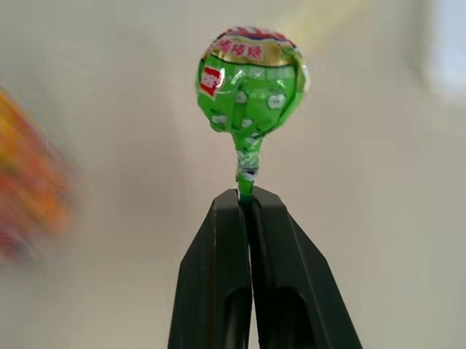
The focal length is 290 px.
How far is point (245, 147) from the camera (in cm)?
8.4
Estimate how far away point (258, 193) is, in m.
0.085
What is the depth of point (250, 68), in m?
0.076
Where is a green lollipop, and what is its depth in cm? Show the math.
Location: (250, 87)
Edges: (195, 78), (281, 125)
Span in pixels = √((281 - 195)² + (125 - 78)²) = 98 px
Physical span ≈ 2.8 cm
Distance = focal length × physical span / span in pixels = 290 × 2.8 / 98 = 8.3 cm
